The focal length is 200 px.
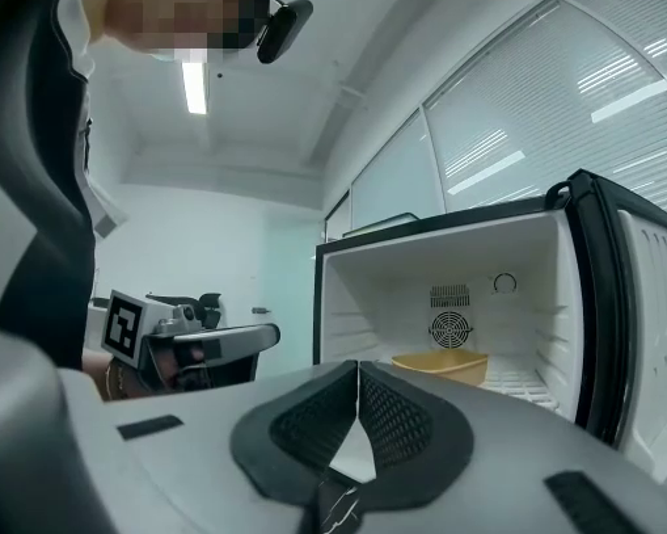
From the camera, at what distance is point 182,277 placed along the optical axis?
2094 millimetres

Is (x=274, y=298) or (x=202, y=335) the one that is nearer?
(x=202, y=335)

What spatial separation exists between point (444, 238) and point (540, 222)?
0.127 m

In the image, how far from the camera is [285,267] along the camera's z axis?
252.3 cm

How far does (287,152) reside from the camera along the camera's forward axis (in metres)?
2.789

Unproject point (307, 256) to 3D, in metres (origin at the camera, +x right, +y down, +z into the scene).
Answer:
(-0.351, -0.140, 2.652)

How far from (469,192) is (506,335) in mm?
726

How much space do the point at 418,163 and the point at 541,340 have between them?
1.177 m

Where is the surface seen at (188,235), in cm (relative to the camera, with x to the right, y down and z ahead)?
(-178.3, -38.2, 218.8)

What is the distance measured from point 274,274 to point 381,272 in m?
2.202

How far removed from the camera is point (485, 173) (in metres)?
0.674

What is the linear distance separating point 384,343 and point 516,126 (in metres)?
0.990

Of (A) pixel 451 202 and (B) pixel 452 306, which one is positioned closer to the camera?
(B) pixel 452 306

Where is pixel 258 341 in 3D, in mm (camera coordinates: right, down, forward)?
(-75, 73, 188)

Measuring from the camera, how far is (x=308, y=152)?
2.667 metres

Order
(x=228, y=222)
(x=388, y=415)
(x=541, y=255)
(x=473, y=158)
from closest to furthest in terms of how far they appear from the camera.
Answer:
(x=388, y=415) → (x=541, y=255) → (x=473, y=158) → (x=228, y=222)

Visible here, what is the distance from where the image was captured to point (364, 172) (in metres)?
1.728

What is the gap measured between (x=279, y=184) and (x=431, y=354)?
113.36 inches

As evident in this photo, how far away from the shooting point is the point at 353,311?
419 millimetres

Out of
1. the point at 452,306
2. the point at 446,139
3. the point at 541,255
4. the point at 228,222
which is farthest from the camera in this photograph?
the point at 228,222

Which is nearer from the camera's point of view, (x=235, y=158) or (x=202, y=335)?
(x=202, y=335)

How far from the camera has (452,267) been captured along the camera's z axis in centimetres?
34.2

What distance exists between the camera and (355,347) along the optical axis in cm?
41.2
